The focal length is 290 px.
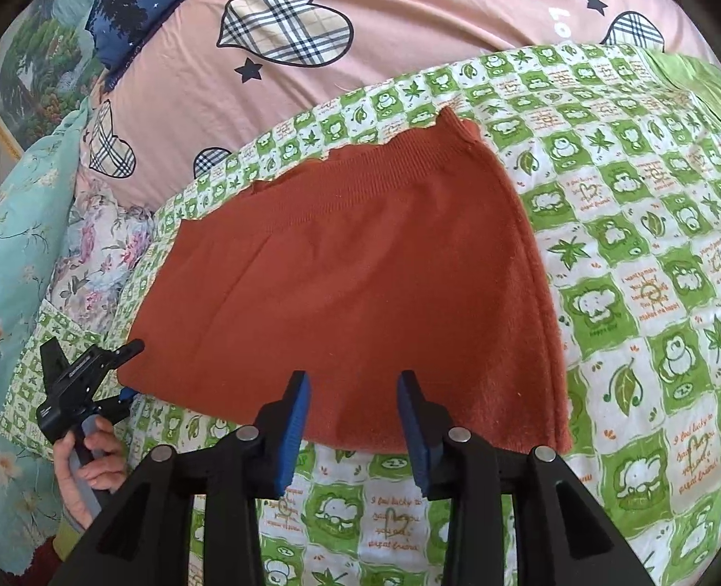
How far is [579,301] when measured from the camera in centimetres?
13.4

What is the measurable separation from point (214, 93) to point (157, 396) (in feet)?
1.51

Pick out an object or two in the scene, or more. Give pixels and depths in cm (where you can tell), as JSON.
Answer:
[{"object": "green-and-white quilt", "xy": [641, 285]}, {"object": "pink bedcover", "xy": [403, 51]}, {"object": "rust-red garment", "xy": [355, 285], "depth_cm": 22.8}]

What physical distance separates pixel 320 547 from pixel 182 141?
631mm

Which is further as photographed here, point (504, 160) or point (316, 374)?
point (504, 160)

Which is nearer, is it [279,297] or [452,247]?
[452,247]

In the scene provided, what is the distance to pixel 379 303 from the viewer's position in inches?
8.10

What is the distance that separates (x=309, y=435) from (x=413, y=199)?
20.0 centimetres

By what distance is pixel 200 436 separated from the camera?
0.699 ft

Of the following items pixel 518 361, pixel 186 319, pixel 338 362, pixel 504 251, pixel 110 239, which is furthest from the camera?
pixel 110 239

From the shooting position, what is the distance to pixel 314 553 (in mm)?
125

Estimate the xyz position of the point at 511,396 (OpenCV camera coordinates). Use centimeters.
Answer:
(6.9, 4.6, 11.5)

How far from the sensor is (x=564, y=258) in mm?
154

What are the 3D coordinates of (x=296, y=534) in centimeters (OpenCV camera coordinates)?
(-4.0, 15.4, 13.8)

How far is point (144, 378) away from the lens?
271 mm

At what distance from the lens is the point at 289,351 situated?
215mm

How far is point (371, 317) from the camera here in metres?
0.20

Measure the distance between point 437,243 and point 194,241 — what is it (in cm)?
34.6
